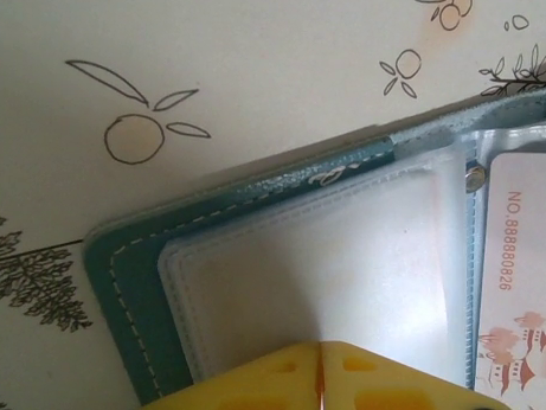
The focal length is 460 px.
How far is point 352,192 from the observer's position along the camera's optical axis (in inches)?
3.44

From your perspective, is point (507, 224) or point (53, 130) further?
point (507, 224)

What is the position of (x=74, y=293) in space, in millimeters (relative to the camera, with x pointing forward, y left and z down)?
(77, 32, 14)

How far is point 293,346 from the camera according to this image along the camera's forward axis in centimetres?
8.6

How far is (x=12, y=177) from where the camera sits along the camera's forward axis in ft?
0.221

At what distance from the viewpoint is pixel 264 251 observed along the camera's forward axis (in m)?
0.084

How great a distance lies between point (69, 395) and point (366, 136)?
7.0 centimetres

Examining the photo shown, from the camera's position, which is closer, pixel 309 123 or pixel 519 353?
pixel 309 123

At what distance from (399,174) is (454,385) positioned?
4.0cm

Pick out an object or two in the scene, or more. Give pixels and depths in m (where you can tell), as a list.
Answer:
- cloudy clear-plastic sleeve [319, 264]
- small metal rivet [471, 178]: 0.099 m

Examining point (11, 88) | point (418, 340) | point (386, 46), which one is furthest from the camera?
point (418, 340)

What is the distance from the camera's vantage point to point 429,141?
3.63 inches

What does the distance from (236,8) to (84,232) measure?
0.137 ft

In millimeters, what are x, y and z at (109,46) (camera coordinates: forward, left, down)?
(66, 23, -22)

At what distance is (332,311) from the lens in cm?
9.4

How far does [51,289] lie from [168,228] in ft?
0.066

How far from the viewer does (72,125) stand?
68 mm

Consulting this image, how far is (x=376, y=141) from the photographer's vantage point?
88 mm
